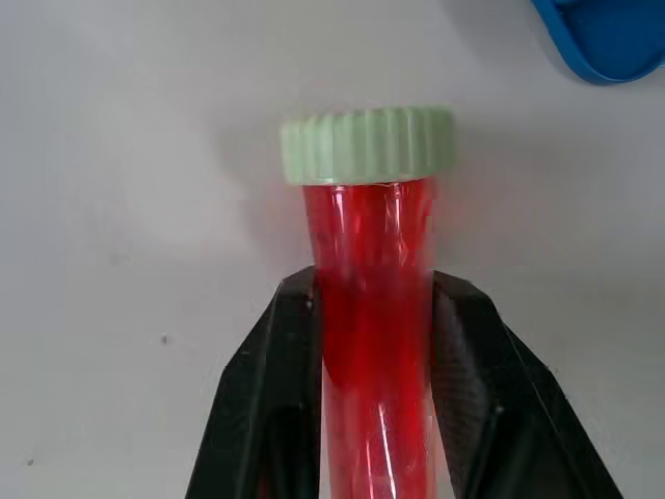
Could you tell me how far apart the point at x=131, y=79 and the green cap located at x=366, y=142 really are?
approximately 6.2cm
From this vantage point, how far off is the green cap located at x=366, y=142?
approximately 7.2cm
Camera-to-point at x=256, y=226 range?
approximately 10.6cm
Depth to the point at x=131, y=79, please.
approximately 9.6cm
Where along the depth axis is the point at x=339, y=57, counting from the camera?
approximately 9.7cm
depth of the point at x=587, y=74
approximately 9.7cm
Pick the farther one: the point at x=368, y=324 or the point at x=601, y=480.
the point at x=368, y=324
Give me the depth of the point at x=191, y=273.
approximately 10.8cm
